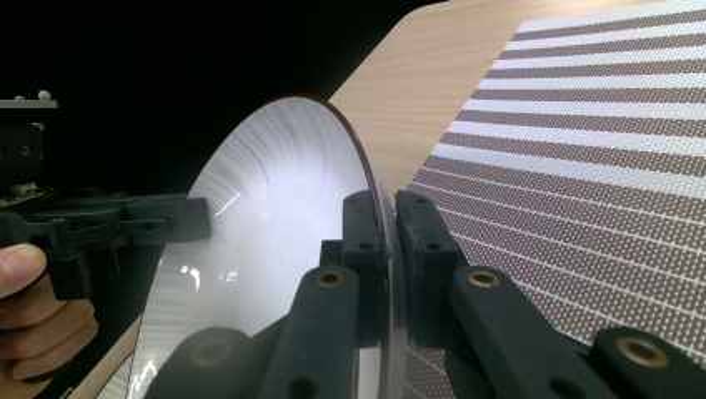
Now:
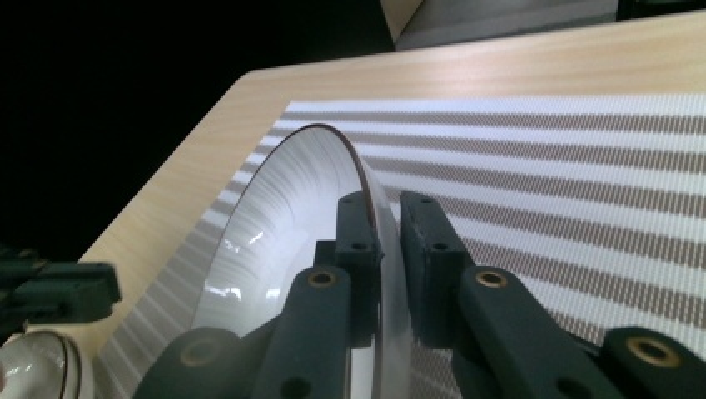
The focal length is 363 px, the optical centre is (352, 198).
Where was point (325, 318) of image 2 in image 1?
on the gripper
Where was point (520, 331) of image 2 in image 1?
on the gripper
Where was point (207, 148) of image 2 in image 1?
[391, 84]
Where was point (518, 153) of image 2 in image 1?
out of view
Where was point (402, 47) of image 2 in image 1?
hidden
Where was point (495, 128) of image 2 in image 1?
out of view
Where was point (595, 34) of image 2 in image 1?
out of view
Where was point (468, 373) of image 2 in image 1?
on the gripper
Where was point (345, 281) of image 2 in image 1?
on the gripper
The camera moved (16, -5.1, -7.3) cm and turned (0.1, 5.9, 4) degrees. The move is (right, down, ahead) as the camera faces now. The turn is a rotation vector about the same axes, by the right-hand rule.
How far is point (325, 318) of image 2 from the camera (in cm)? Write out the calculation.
Match in image 1: it moves with the camera, so can't triangulate
Depth ≈ 5.8 cm
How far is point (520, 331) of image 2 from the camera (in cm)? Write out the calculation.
Match in image 1: it moves with the camera, so can't triangulate
Depth ≈ 5.5 cm
